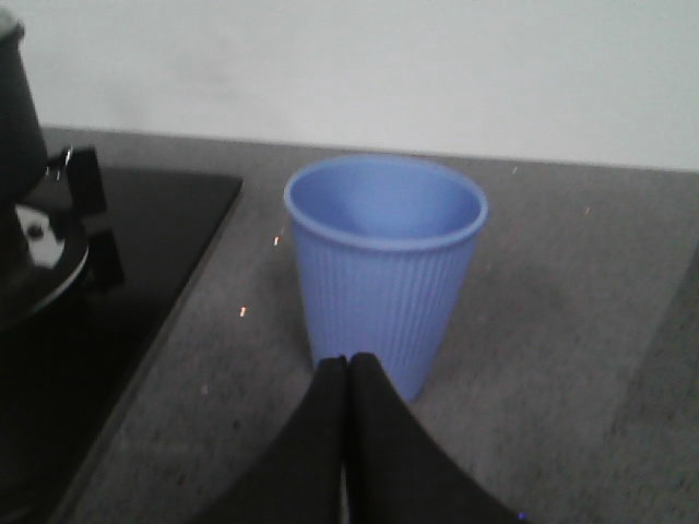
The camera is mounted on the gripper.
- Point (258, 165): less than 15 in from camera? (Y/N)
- N
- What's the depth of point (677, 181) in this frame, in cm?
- 51.9 cm
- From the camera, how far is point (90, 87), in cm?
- 51.8 cm
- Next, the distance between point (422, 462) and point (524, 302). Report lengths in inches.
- 11.6 in
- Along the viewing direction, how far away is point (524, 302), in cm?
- 34.4 cm
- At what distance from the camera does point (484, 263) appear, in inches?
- 14.9 in
